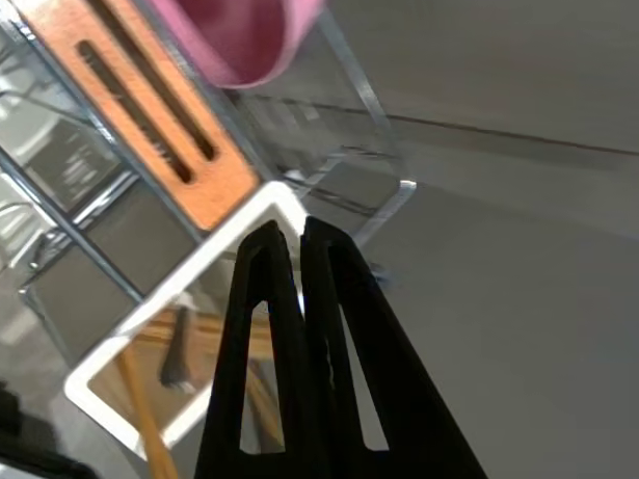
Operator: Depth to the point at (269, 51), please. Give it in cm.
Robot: 34.0
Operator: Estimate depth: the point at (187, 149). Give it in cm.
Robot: 34.3
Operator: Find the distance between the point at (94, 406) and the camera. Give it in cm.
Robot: 34.4
